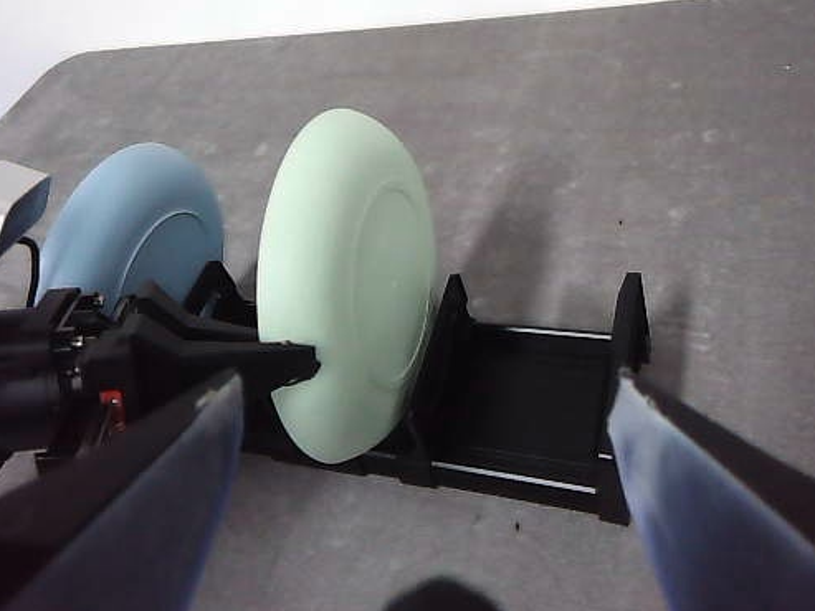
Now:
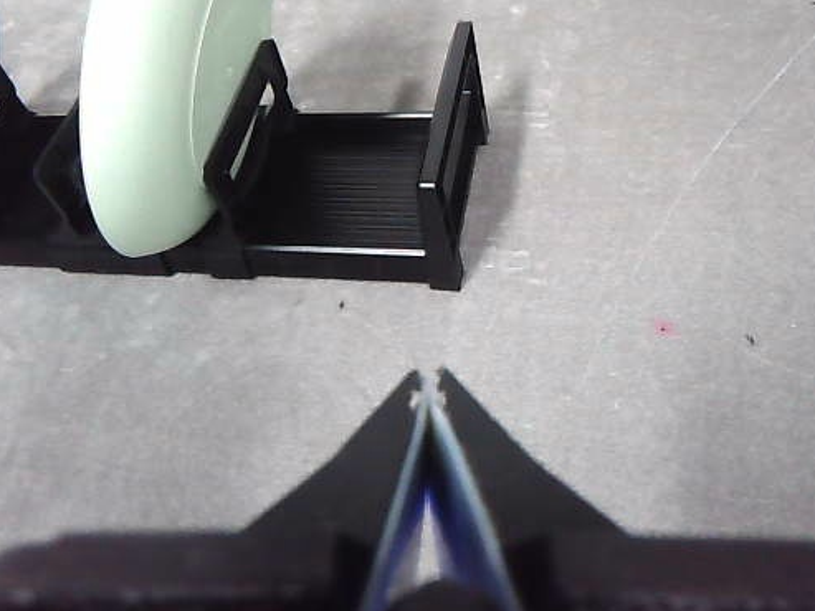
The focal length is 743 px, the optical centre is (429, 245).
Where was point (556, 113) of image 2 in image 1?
[717, 334]
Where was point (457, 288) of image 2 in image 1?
[625, 523]
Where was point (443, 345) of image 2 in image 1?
[614, 584]
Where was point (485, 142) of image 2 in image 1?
[647, 361]
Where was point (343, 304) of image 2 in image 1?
[518, 526]
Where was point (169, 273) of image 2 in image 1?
[363, 473]
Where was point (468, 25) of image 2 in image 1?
[638, 277]
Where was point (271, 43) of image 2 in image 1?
[457, 278]
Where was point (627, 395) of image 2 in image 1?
out of view
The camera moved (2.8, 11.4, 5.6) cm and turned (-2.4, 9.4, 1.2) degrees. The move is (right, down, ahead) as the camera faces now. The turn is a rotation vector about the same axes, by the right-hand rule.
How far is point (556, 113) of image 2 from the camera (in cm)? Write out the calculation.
In image 1: (717, 334)
Lens distortion: small
Corrected for the turn = (717, 334) rotated by (2.4, -9.4, -1.2) degrees = (585, 295)
Disparity in y = 295 − 113 = 182 px
Pixels from centre = 295 − 245 = 50 px
Depth = (focal length × move down − pixels from centre × move ahead) / disparity = (743 × 11.4 − 50 × 5.6) / 182 = (8470.2 − 280) / 182 = 8190.2 / 182 = 45.0 cm
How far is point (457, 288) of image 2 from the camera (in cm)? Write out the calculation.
In image 1: (625, 523)
Lens distortion: small
Corrected for the turn = (625, 523) rotated by (2.4, -9.4, -1.2) degrees = (502, 478)
Disparity in y = 478 − 288 = 190 px
Pixels from centre = 478 − 245 = 233 px
Depth = (focal length × move down − pixels from centre × move ahead) / disparity = (743 × 11.4 − 233 × 5.6) / 190 = (8470.2 − 1304.8) / 190 = 7165.4 / 190 = 37.7 cm
